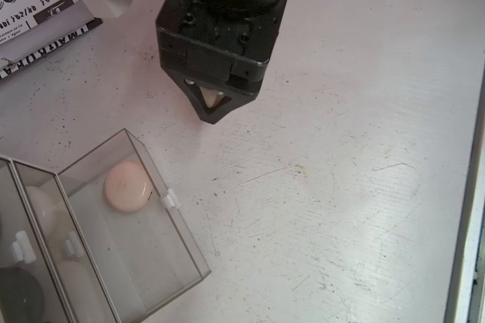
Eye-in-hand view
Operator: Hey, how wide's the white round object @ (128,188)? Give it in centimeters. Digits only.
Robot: 4.9
